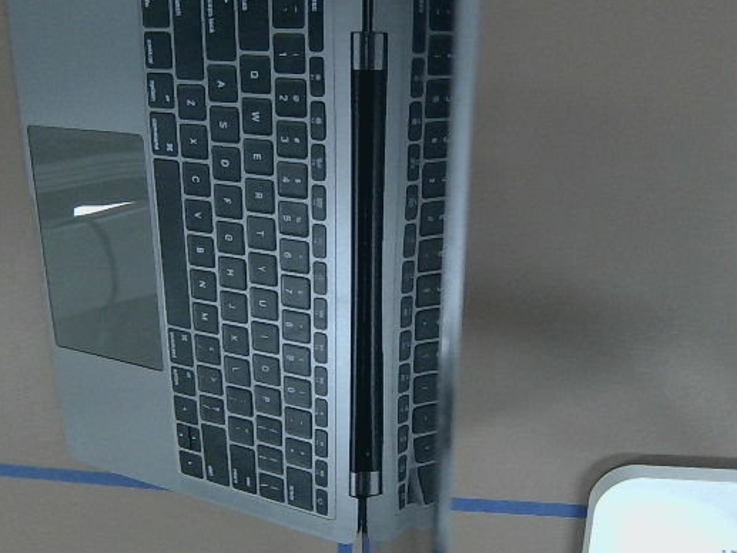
Determine whether the point at (523,509) is positioned at a distance of less than 25 inches from the camera. Return JSON.

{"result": true}

Give the depth of the point at (674,225) relative to the camera. Use inches. Return JSON.

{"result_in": 13.7}

How far away from the viewer does the point at (586,161) sit? Use inches. Return JSON.

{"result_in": 13.4}

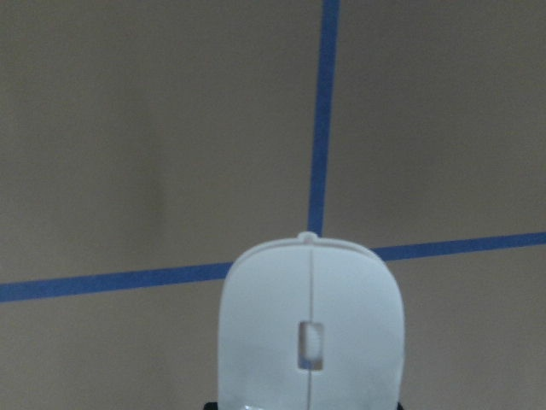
Determine whether the point at (59,45) is positioned at a distance of less than 12 inches from the camera. Return JSON.

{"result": true}

Give the depth of the point at (434,194) relative to the camera. Use inches. Return JSON.

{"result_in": 10.3}

How far away from the viewer does the point at (125,87) sit? Use inches. Return JSON.

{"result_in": 7.7}

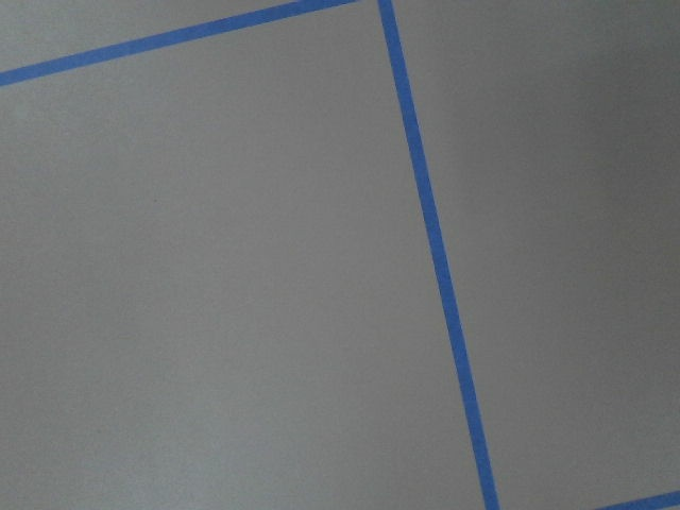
Determine whether the point at (661,249) is positioned at a distance of less than 27 inches from the camera. Return JSON.

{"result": true}

Give the depth of the point at (574,17) relative to the camera. Use inches. Return JSON.

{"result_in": 13.7}

How far away from the viewer does the point at (187,490) sit? Use inches. Return JSON.

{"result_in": 14.1}

